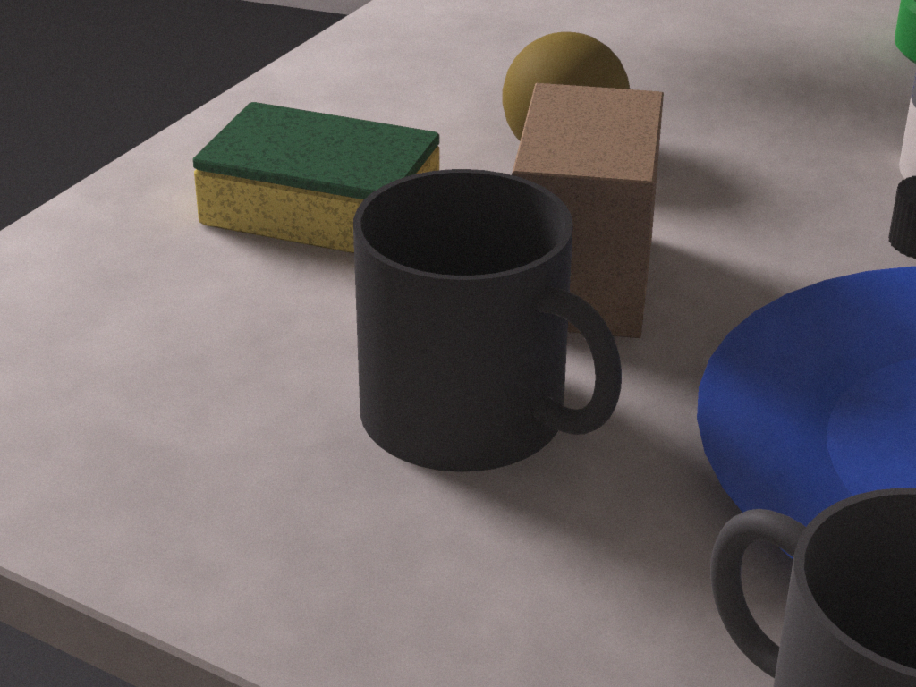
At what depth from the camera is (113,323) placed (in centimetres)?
74.9

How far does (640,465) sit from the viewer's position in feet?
2.18

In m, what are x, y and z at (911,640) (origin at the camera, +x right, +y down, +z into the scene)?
(0.148, 0.097, 0.543)

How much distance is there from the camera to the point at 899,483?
65.1 cm

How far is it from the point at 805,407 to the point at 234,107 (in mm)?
394

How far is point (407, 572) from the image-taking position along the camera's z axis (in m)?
0.61

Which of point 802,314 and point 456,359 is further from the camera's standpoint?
point 802,314

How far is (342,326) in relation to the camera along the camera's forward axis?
74.7cm

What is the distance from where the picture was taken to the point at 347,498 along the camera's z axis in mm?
648

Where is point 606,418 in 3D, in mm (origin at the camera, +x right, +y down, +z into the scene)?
(57, 29, 635)

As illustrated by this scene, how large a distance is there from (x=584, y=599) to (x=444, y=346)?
0.11 m

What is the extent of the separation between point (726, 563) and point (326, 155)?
0.34m

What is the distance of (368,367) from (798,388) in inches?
7.13

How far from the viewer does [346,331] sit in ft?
2.44

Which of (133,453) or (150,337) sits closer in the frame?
(133,453)

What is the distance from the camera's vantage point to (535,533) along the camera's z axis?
0.63m

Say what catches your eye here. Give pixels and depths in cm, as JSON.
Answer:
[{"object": "sponge", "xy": [302, 172], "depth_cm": 78.9}, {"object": "mug", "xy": [470, 335], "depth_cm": 62.5}]

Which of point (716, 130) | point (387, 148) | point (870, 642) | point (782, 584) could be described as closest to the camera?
point (870, 642)
